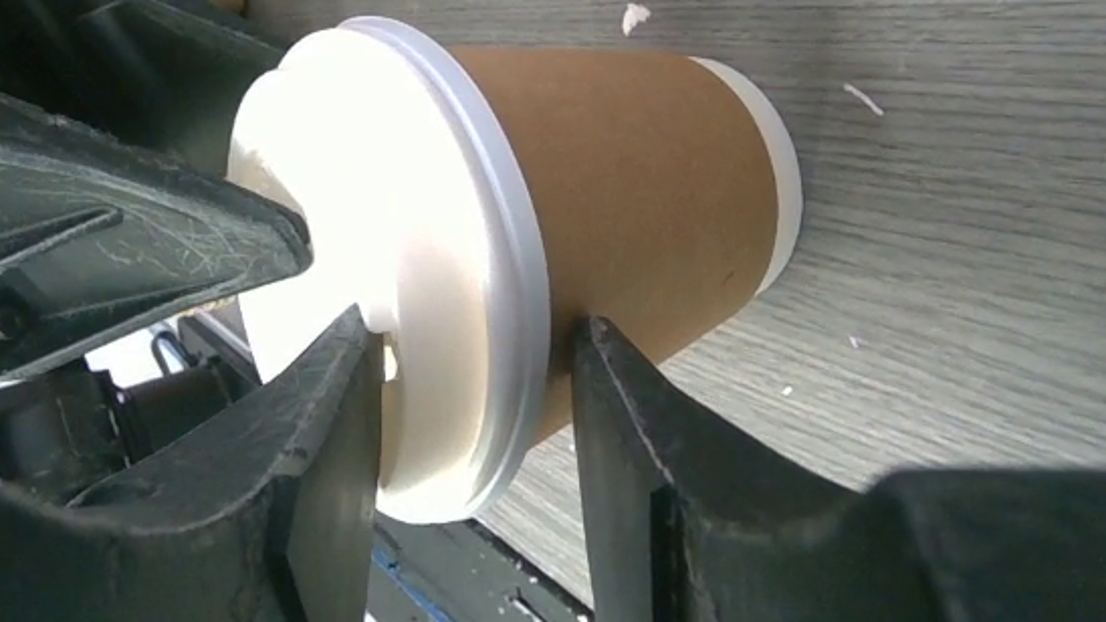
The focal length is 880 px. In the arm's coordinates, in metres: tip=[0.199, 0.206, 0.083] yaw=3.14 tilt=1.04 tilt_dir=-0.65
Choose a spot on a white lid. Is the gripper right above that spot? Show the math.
White lid: pixel (370, 146)
Spot straight below the gripper: (771, 241)
Gap right in the picture ≈ -0.005 m
Gap up in the picture ≈ 0.035 m
Picture right, in the arm's axes = (cos(yaw), sin(yaw)) = (cos(3.14), sin(3.14)) = (-1.000, 0.002)
Picture up, in the arm's axes = (-sin(yaw), cos(yaw)) = (-0.002, -1.000)
Move = gap right × picture right + gap up × picture up = -0.005 × (-1.000, 0.002) + 0.035 × (-0.002, -1.000) = (0.005, -0.035) m
New position = tip + move = (0.199, 0.206) + (0.005, -0.035) = (0.204, 0.171) m
Distance to move = √(0.005² + (-0.035)²) = 0.035 m
Lined up (within 0.02 m)? 0.035 ≥ 0.02, so no
